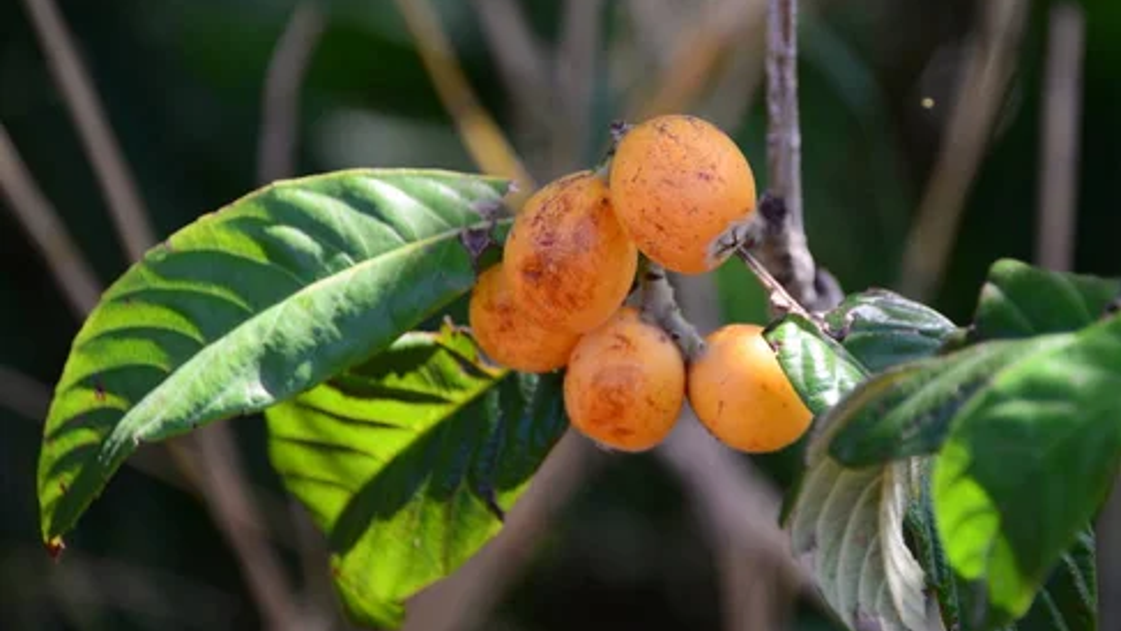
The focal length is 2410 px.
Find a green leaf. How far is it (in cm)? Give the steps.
Location: (256, 314)
Edge pixels: (44, 438), (500, 180)
Span in the image = sqrt((500 - 44)^2 + (438 - 180)^2) = 524 px
Real span: about 11.9 cm
Depth = focal length * real span / span in the image = 2410 * 11.9 / 524 = 54.7 cm
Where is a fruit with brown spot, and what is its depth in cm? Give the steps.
Location: (569, 254)
Edge pixels: (567, 330), (574, 173)
Span in the image = sqrt((574 - 567)^2 + (330 - 173)^2) = 157 px
Real span: about 3.5 cm
Depth = focal length * real span / span in the image = 2410 * 3.5 / 157 = 53.7 cm
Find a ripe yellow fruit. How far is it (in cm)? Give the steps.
Location: (680, 189)
Edge pixels: (661, 118), (703, 272)
Span in the image = sqrt((703 - 661)^2 + (272 - 118)^2) = 160 px
Real span: about 3.5 cm
Depth = focal length * real span / span in the image = 2410 * 3.5 / 160 = 52.7 cm
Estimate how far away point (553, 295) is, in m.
0.536
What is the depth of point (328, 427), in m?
0.621
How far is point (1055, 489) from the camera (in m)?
0.444
